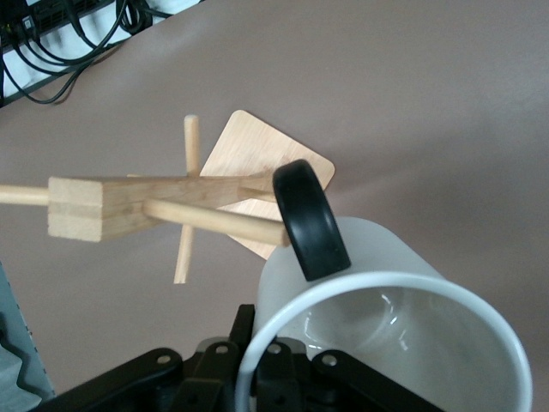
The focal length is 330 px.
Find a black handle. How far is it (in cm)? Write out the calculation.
Location: (310, 220)
Opposite edges: (287, 164), (330, 275)
Span in pixels = sqrt((330 - 287)^2 + (275 - 164)^2) = 119 px
Physical span: about 4.0 cm
Distance = focal length * physical span / span in pixels = 330 * 4.0 / 119 = 11.1 cm
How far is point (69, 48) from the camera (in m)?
0.496
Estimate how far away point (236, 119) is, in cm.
45.8
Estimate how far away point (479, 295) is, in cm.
43.5
